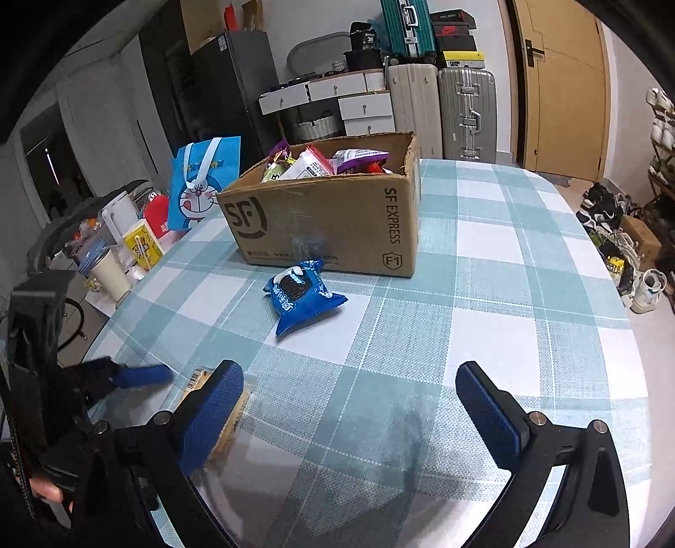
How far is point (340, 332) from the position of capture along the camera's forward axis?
21.5cm

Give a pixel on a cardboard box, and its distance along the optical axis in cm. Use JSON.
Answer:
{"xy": [328, 218], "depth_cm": 22.1}

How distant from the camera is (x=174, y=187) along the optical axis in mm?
566

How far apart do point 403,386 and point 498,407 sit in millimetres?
105

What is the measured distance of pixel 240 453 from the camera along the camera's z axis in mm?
149

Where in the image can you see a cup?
(110,273)

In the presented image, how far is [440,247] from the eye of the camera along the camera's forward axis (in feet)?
0.892

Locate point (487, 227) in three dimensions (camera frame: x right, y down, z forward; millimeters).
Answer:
(172, -81, 286)

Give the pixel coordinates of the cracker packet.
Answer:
[198, 377]

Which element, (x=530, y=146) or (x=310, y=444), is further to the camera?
(x=530, y=146)

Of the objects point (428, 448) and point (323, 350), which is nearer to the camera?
point (428, 448)

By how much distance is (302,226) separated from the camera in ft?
0.775

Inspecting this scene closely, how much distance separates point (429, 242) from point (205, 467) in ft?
1.012

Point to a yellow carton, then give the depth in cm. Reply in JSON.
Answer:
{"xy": [142, 244], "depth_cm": 46.9}

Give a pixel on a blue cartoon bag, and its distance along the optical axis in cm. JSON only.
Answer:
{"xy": [202, 181], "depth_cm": 53.8}

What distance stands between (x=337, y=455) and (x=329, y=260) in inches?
7.09

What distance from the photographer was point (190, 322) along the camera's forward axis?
0.256 m

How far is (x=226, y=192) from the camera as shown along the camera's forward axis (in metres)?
0.233

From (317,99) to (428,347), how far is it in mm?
1830

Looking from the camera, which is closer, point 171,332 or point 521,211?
point 171,332

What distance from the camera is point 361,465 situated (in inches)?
5.36

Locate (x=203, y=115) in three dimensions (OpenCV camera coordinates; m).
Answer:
(-1.341, -1.608, 1.670)

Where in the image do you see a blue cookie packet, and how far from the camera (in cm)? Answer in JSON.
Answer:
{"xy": [301, 297], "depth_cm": 21.3}
